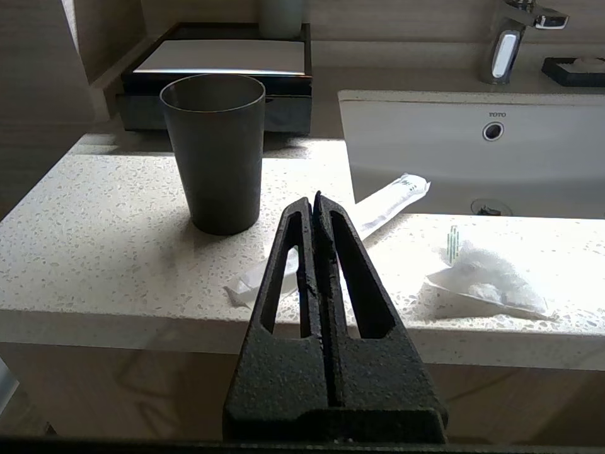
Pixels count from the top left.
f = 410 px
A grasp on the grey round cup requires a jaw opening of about 6.7 cm.
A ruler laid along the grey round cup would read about 13.3 cm.
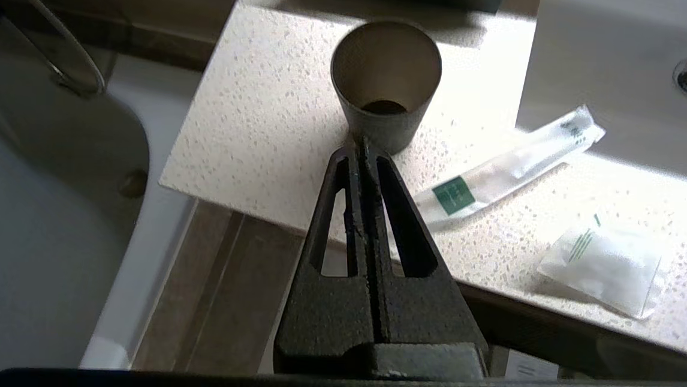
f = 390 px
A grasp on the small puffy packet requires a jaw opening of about 5.7 cm.
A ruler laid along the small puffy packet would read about 9.0 cm.
